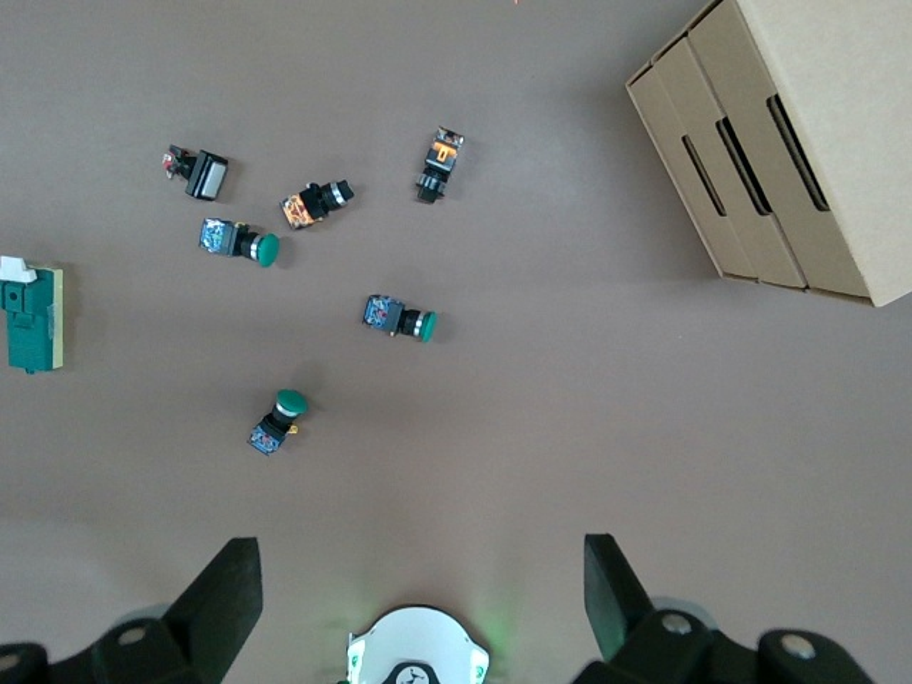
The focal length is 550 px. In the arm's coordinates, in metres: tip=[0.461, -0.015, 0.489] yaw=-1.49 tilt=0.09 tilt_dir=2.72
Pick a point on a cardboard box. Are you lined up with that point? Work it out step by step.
Cardboard box: pixel (774, 106)
Where the gripper would land: (464, 313)
Error right in the picture ≈ 0.218 m
Error up in the picture ≈ 0.176 m
Picture right, in the arm's axes = (cos(yaw), sin(yaw)) = (cos(-1.49), sin(-1.49)) = (0.081, -0.997)
Picture up, in the arm's axes = (-sin(yaw), cos(yaw)) = (0.997, 0.081)
Move = error right × picture right + error up × picture up = 0.218 × (0.081, -0.997) + 0.176 × (0.997, 0.081) = (0.193, -0.203) m
New position = tip + move = (0.461, -0.015) + (0.193, -0.203) = (0.654, -0.218) m
Distance to move = √(0.193² + (-0.203)²) = 0.280 m
Lined up (within 0.02 m)? 0.280 ≥ 0.02, so no
